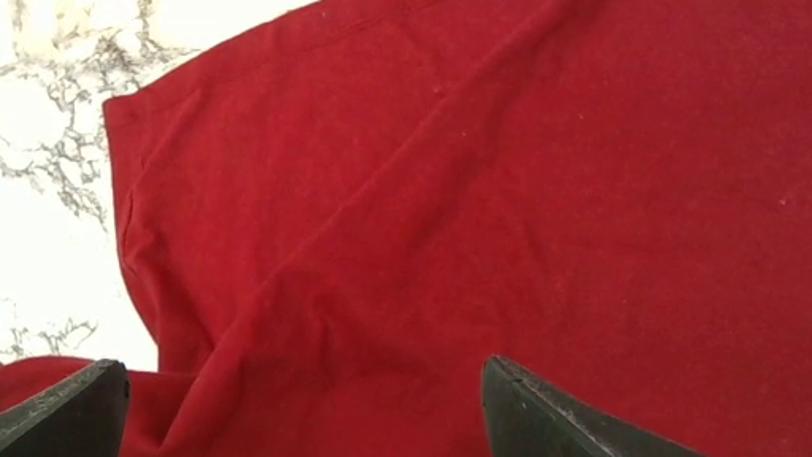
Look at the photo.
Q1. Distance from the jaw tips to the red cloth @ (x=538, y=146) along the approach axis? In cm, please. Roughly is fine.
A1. around 15 centimetres

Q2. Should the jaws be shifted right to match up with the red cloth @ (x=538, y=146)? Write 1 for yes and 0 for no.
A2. 1

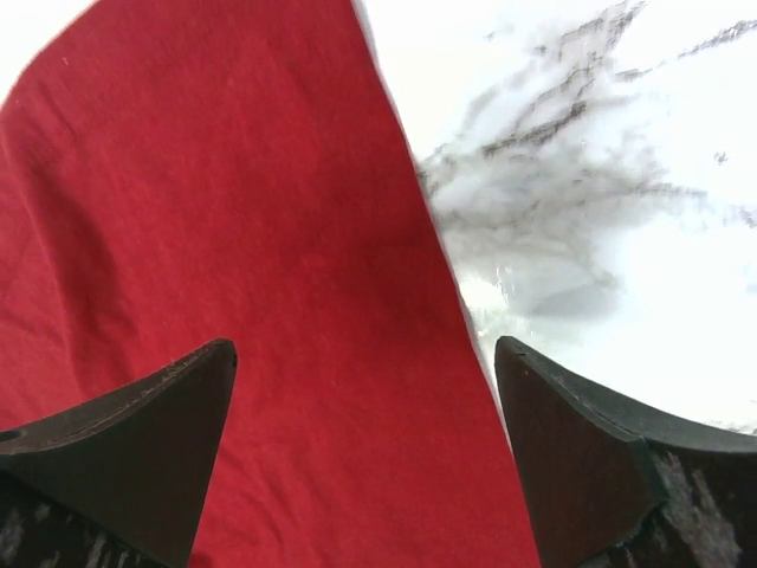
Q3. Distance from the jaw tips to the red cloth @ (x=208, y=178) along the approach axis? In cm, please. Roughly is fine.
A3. around 7 centimetres

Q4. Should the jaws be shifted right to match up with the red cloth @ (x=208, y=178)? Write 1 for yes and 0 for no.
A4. 0

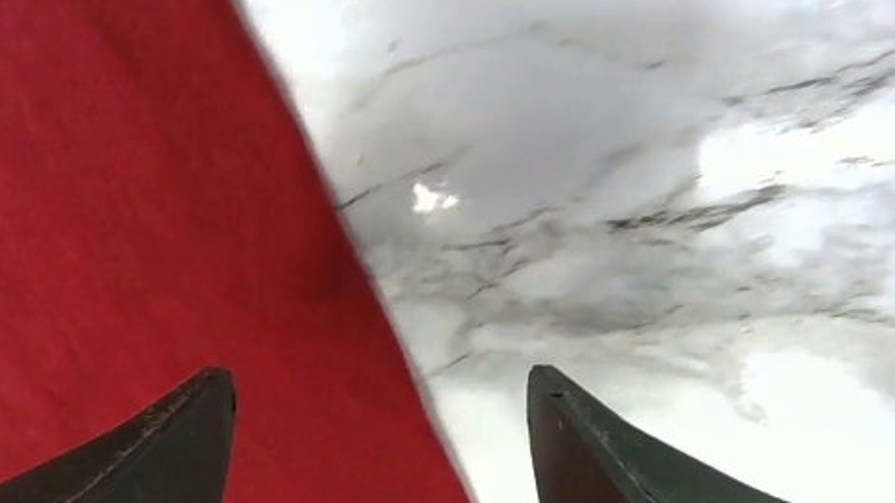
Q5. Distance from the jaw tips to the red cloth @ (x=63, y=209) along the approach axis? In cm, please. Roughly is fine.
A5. around 4 centimetres

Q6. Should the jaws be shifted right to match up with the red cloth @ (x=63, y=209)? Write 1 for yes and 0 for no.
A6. 0

